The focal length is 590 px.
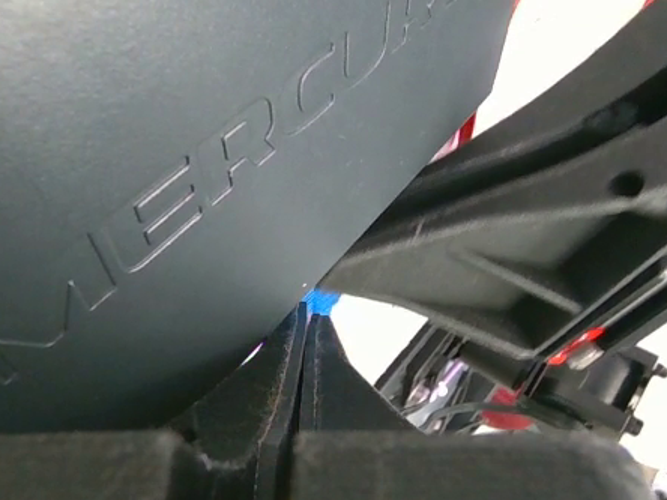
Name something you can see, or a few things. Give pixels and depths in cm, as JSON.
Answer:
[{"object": "switch", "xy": [152, 104], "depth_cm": 6.2}]

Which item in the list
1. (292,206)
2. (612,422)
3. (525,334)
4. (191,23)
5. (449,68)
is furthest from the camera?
(612,422)

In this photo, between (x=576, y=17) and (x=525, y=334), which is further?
(x=576, y=17)

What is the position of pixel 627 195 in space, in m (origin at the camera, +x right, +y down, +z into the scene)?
(0.074, -0.014, 0.147)

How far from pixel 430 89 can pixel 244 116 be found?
0.060m

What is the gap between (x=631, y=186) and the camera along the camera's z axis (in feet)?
0.486

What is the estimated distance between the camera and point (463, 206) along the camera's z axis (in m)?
0.154

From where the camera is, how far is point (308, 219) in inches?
4.28

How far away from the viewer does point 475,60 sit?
13.9 cm

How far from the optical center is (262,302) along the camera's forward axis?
11.0cm

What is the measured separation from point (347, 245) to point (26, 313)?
0.080m

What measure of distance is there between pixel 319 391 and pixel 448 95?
0.260ft

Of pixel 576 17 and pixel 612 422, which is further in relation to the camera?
pixel 612 422

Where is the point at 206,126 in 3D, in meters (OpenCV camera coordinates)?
(-0.015, -0.015, 0.071)

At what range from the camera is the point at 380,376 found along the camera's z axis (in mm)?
368

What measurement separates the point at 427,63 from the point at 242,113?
55mm

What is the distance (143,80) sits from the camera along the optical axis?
0.060 meters

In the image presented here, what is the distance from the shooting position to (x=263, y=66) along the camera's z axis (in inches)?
2.93
